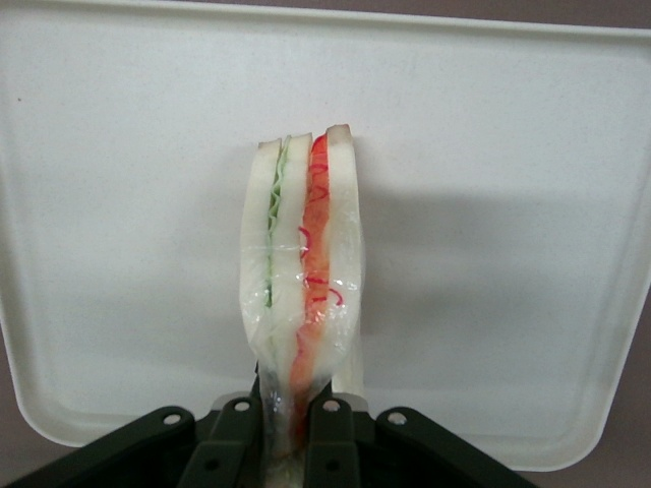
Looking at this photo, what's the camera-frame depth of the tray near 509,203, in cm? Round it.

22

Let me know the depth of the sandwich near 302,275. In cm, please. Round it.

13

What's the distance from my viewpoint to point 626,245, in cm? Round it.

23

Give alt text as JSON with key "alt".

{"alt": "A black gripper holding a wrapped sandwich with green and orange-red fillings above a white tray"}

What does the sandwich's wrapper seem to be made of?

Clear plastic film

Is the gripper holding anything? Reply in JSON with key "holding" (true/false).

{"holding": true}

